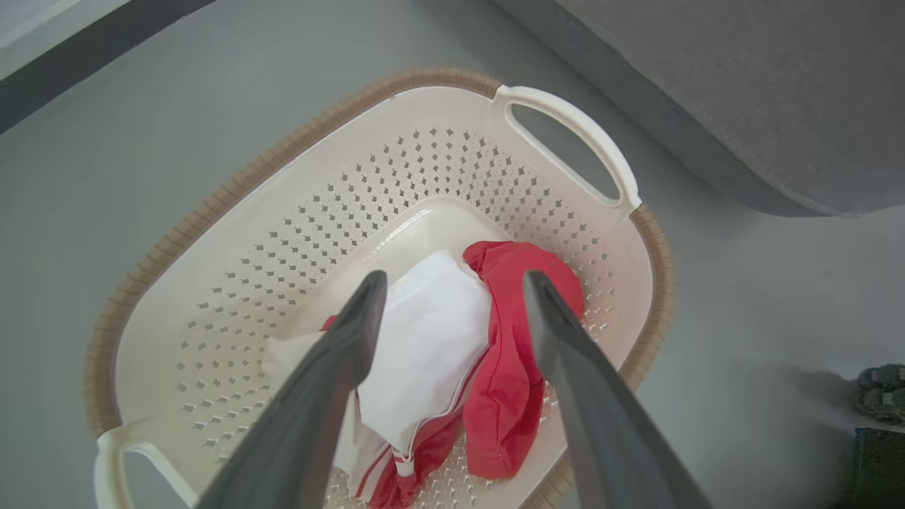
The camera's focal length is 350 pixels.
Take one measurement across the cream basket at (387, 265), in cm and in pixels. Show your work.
Real span ≈ 30.7 cm
Opposite edges: (91, 343), (639, 199)
Span in pixels = √((639 - 91)² + (343 - 199)²) = 567 px
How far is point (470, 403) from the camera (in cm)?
20.8
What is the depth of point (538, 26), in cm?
32.1
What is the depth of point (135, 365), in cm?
18.2
